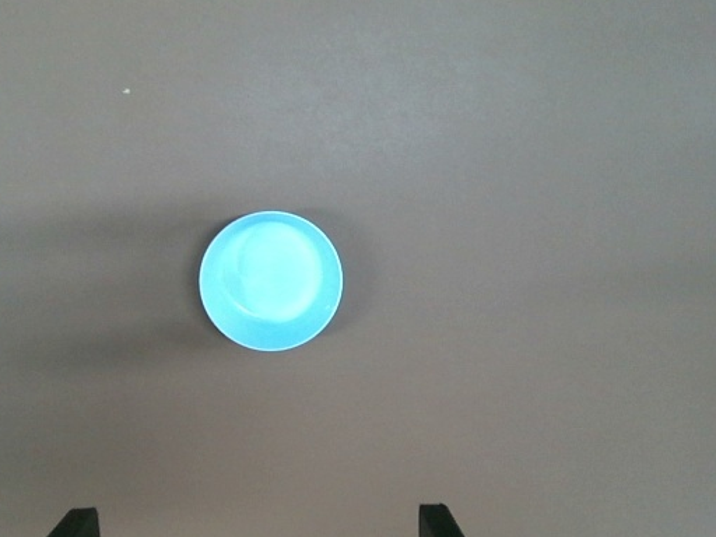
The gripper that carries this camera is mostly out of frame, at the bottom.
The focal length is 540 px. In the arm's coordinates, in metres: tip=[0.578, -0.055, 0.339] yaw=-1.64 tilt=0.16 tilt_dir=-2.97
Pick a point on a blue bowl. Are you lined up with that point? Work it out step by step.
Blue bowl: pixel (271, 270)
Going straight down, the gripper lands at: (265, 283)
Gap right in the picture ~ 0.005 m
Gap up in the picture ~ 0.011 m
Picture right, in the arm's axes = (cos(yaw), sin(yaw)) = (cos(-1.64), sin(-1.64)) = (-0.069, -0.998)
Picture up, in the arm's axes = (-sin(yaw), cos(yaw)) = (0.998, -0.069)
Move = gap right * picture right + gap up * picture up = 0.005 * (-0.069, -0.998) + 0.011 * (0.998, -0.069) = (0.011, -0.006) m
Target = tip + move = (0.578, -0.055) + (0.011, -0.006) = (0.589, -0.061) m
Length of the move = sqrt(0.011**2 + (-0.006)**2) = 0.013 m
Lined up (within 0.02 m)? 0.013 < 0.02, so yes
